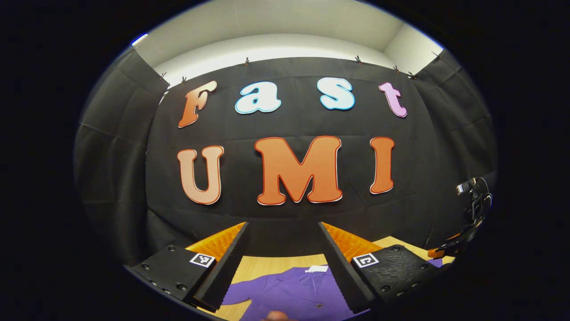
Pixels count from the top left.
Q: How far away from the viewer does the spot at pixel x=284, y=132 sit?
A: Somewhere near 67.8 centimetres.
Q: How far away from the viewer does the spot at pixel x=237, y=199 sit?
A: Somewhere near 66.5 centimetres.
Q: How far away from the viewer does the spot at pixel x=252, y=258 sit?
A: Somewhere near 66.1 centimetres.
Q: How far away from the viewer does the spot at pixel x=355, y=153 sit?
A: Somewhere near 65.7 centimetres.
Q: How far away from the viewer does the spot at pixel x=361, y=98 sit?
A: Somewhere near 68.1 centimetres.
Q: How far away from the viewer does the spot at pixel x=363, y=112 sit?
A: Somewhere near 67.5 centimetres.
